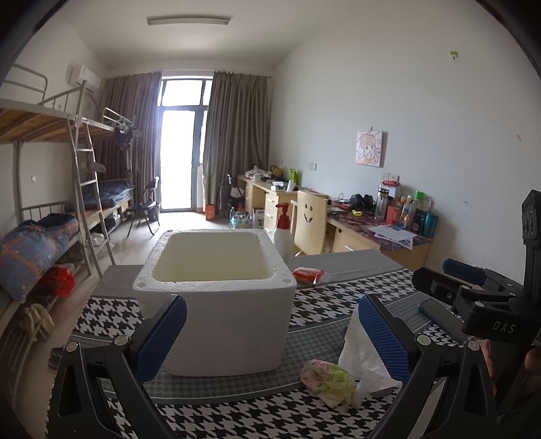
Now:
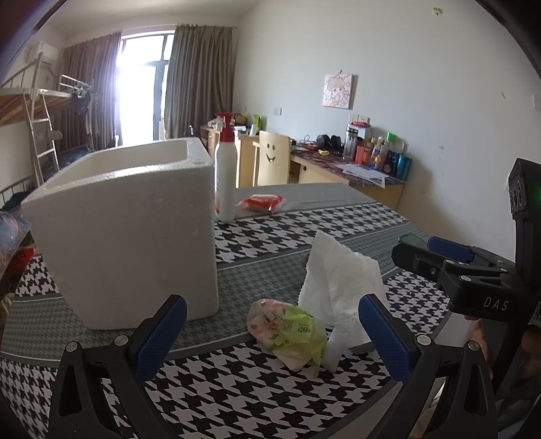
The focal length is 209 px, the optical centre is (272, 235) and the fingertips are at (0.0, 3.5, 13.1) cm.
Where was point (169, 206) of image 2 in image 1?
[265, 307]
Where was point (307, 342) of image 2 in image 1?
[342, 389]
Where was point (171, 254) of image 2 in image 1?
[258, 333]
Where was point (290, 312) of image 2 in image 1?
[331, 369]
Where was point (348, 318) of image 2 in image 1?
[371, 373]
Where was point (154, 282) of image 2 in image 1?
[241, 349]
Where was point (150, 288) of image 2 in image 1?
[236, 352]
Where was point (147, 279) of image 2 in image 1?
[236, 347]
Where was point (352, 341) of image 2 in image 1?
[372, 388]
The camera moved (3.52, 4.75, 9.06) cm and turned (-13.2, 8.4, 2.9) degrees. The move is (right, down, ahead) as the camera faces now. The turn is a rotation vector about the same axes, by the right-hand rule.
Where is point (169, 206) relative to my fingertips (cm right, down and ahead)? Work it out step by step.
In image 1: (265, 307)
Lens distortion: too large to triangulate
Depth by eye ≈ 12.8 cm
Right of the camera ≈ -7.0 cm
Down from the camera ≈ -2.0 cm
From the fingertips = (right, down, depth) − fingertips = (-7.0, -2.0, 12.8) − (0.0, 3.5, 13.1) = (-7.0, -5.5, -0.3) cm
Between the fingers? no
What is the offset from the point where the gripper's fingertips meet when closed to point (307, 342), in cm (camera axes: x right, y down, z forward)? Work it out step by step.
In image 1: (342, 389)
Lens distortion: too large to triangulate
Depth by eye ≈ 16.6 cm
Right of the camera ≈ 3.1 cm
Down from the camera ≈ 9.6 cm
From the fingertips = (right, down, depth) − fingertips = (3.1, 9.6, 16.6) − (0.0, 3.5, 13.1) = (3.1, 6.1, 3.5) cm
Between the fingers? no
